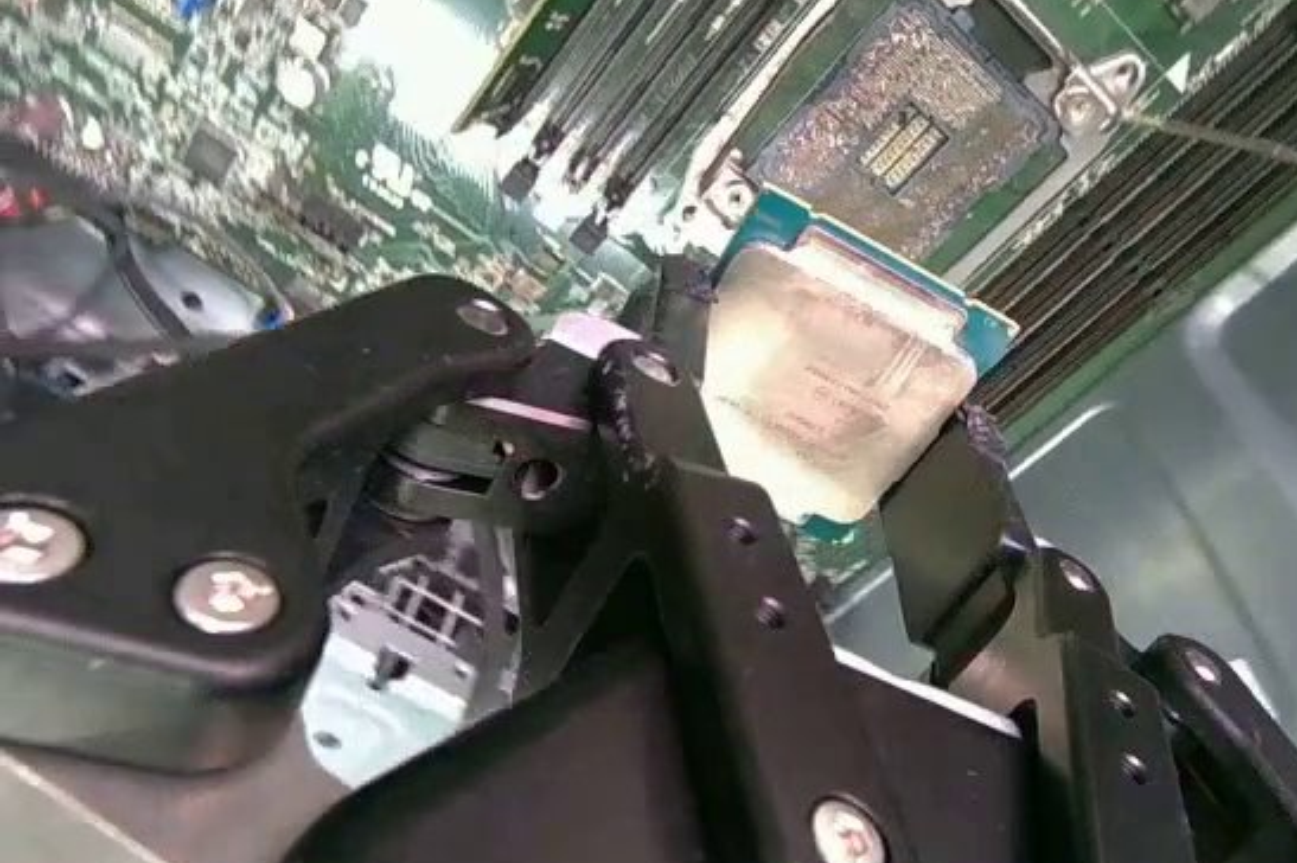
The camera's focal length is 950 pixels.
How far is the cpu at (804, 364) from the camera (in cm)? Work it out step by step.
Real span ~ 4.2 cm
Edges: (709, 309), (933, 438)
Apparent span = sqrt((933 - 709)**2 + (438 - 309)**2) = 258 px
Depth = focal length * real span / apparent span = 950 * 4.2 / 258 = 15.5 cm
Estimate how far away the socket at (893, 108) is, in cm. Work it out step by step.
Real span ~ 5.0 cm
Edges: (838, 59), (991, 194)
Apparent span = sqrt((991 - 838)**2 + (194 - 59)**2) = 204 px
Depth = focal length * real span / apparent span = 950 * 5.0 / 204 = 23.3 cm
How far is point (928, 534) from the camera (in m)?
0.14
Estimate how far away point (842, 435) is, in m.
0.15
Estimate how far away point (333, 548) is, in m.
0.09
